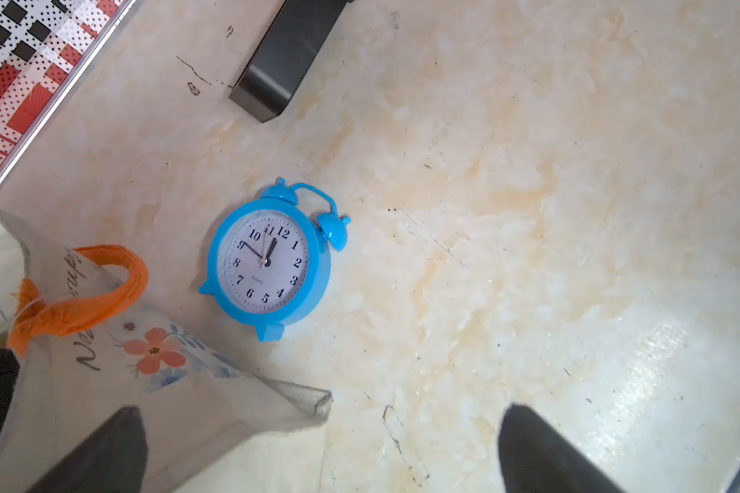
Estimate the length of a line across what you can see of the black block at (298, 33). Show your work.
Real size ≈ 4.5 cm
Edges: (274, 19), (321, 47)
Apparent size = √((321 - 274)² + (47 - 19)²) = 55 px
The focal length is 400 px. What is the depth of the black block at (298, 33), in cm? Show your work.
Distance from the camera = focal length · real size / apparent size = 400 · 4.5 / 55 = 32.7 cm
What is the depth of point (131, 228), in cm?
43.6
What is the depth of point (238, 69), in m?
0.452
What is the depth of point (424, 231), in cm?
35.8
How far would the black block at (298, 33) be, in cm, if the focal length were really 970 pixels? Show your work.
Distance from the camera = focal length · real size / apparent size = 970 · 4.5 / 55 = 79.4 cm
